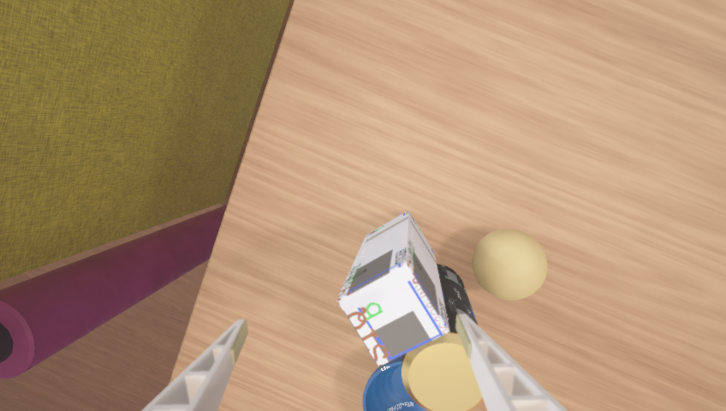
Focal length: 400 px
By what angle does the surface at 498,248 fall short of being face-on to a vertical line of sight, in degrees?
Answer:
51
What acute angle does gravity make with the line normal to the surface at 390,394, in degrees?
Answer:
43
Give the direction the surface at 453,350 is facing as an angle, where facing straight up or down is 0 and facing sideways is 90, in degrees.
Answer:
0
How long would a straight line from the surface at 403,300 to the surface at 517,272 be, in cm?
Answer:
12.2
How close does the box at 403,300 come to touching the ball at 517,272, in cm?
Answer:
2.9
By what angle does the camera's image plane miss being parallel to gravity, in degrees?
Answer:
78
